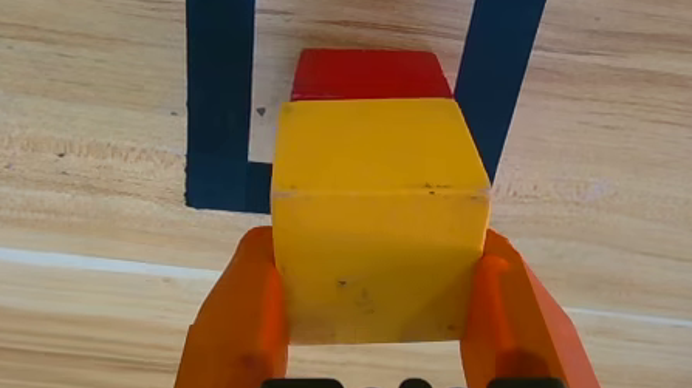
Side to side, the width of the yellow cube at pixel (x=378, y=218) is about 4.2 cm.
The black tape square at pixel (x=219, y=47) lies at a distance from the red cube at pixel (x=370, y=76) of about 5.0 cm.
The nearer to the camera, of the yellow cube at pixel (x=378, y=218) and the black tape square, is the yellow cube.
